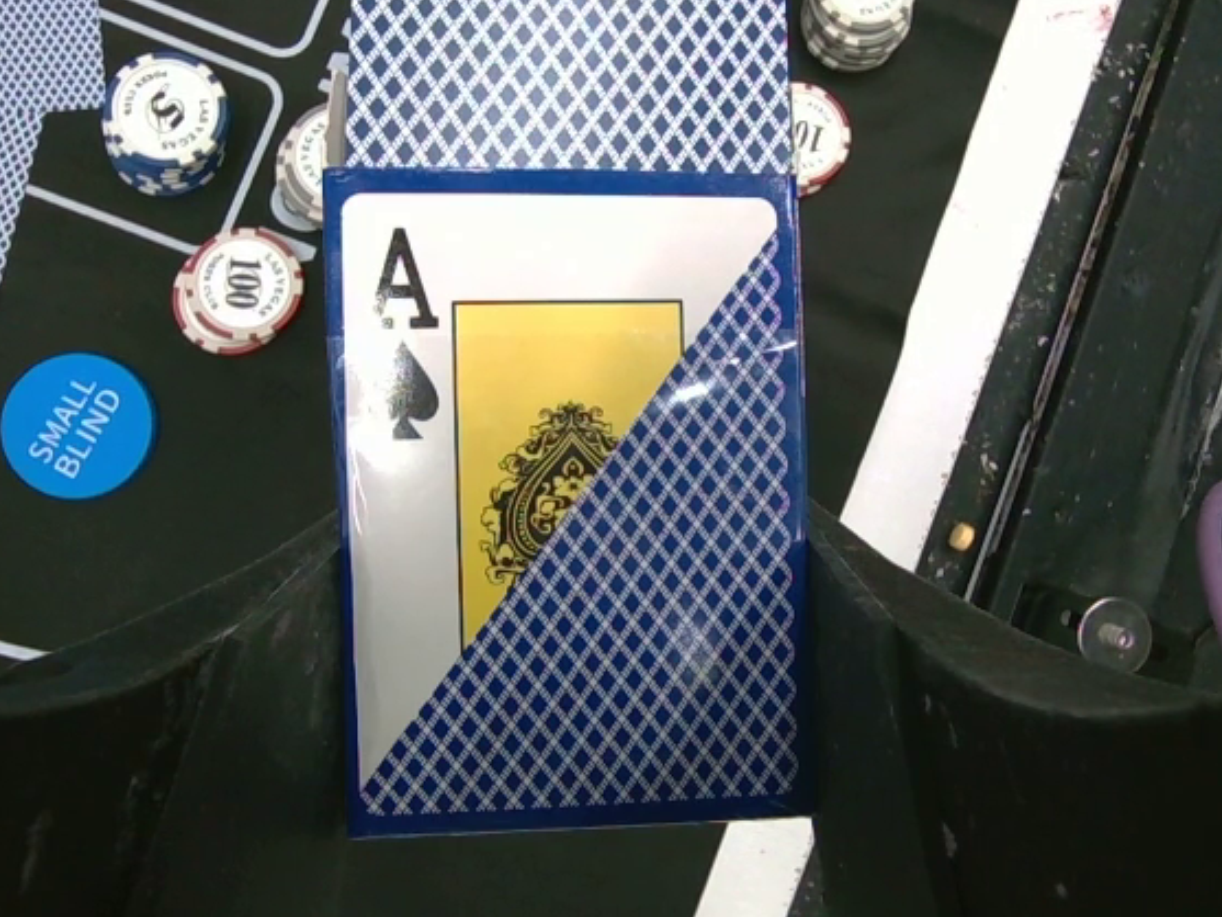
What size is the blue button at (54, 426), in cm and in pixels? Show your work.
Real size ≈ 5.1 cm
Opposite edges: (1, 426), (152, 426)
Apparent size = 152 - 1 = 151 px
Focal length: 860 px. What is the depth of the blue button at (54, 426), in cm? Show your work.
Distance from the camera = focal length * real size / apparent size = 860 * 5.1 / 151 = 29.0 cm
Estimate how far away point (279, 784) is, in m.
0.093
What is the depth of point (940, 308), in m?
0.332
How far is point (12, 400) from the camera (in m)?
0.294
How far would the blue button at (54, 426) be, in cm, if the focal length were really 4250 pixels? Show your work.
Distance from the camera = focal length * real size / apparent size = 4250 * 5.1 / 151 = 143.5 cm
